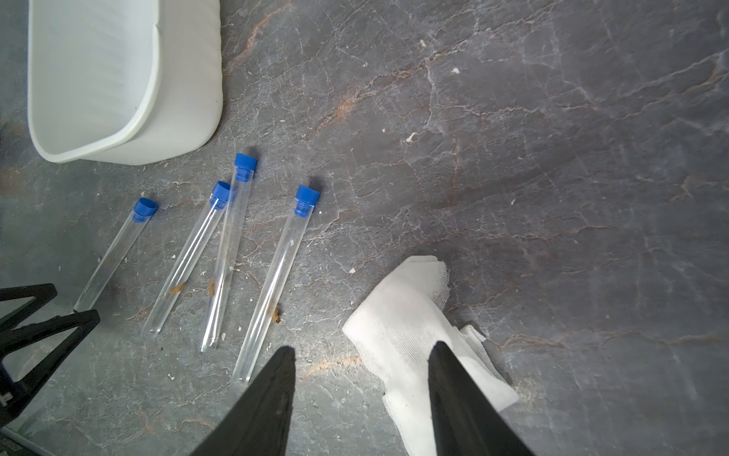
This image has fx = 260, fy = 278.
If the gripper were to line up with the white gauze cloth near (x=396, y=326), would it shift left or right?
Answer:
right
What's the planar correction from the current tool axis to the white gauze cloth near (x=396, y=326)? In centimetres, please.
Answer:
2.1 to the right, 2.8 down
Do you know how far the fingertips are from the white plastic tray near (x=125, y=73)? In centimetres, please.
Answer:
36.6
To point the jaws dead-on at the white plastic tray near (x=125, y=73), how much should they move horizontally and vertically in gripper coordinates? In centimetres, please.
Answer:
25.3 to the left, 9.8 up
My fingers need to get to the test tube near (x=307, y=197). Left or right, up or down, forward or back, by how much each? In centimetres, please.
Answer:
3.8 to the left, 2.0 up, 11.0 forward
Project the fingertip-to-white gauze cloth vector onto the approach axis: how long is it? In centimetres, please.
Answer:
4.3
